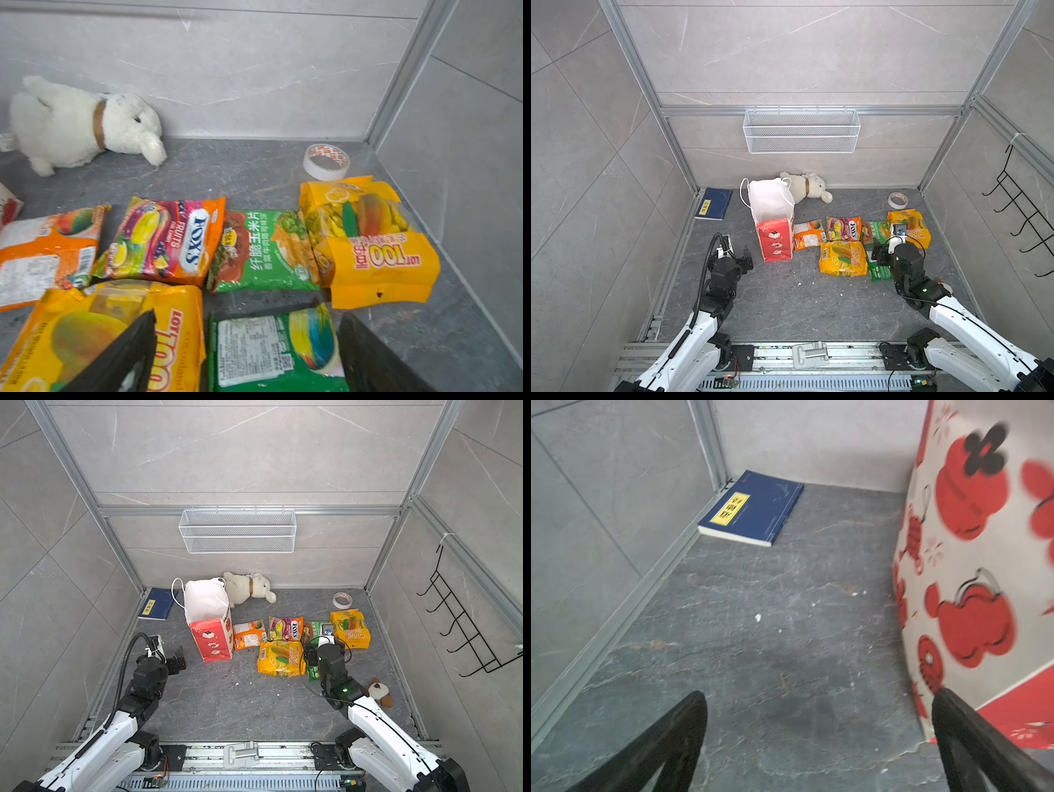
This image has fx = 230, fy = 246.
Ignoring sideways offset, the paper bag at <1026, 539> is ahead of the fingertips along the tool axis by 4 centimetres.
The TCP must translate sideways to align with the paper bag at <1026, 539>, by 9 centimetres right.
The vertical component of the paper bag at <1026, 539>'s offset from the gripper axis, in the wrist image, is 5 centimetres up.
